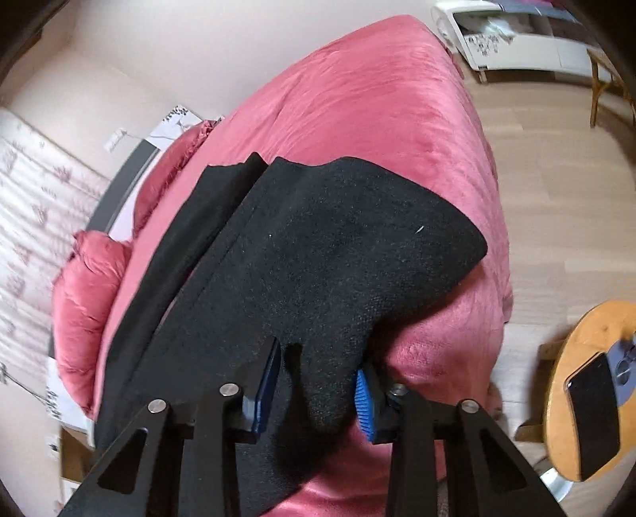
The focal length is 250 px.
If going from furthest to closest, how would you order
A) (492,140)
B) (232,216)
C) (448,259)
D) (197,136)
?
(197,136), (492,140), (232,216), (448,259)

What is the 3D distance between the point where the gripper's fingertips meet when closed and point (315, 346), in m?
0.01

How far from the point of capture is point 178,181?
793mm

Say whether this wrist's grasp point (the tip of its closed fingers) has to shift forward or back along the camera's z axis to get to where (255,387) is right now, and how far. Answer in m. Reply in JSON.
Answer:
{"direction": "back", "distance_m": 0.049}

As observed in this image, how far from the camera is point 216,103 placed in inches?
65.88

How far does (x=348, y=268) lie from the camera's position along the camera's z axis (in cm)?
12.1

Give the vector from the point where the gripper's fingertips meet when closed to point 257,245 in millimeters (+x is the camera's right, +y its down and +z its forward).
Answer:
(-42, -59, 46)

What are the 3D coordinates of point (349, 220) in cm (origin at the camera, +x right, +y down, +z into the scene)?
(2.0, -3.1, 13.1)

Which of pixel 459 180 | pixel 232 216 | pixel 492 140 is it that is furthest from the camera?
pixel 492 140

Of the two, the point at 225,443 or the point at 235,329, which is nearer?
the point at 225,443

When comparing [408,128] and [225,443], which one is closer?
[225,443]

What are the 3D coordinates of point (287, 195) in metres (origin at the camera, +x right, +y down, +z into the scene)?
(-0.020, -0.064, 0.184)

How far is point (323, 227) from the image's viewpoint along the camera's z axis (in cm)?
13.9

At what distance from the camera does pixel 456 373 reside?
0.10 meters

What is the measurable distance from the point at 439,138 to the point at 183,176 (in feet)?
2.84

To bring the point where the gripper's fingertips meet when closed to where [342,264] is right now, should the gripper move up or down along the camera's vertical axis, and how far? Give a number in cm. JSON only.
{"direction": "up", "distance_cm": 4.3}

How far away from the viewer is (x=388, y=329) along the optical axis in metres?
0.11

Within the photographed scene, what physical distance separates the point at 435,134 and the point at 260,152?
24.9 cm

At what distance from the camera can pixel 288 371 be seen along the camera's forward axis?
119 mm

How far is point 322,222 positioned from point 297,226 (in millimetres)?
17

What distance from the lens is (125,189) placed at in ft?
4.71

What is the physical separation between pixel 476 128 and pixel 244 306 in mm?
302

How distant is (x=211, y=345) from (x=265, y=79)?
6.481 feet

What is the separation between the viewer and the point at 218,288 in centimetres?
18.9

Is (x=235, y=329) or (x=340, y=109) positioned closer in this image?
(x=235, y=329)

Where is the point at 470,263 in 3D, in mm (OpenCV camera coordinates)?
(74, -7, 99)

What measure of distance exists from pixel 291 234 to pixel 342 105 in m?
0.21
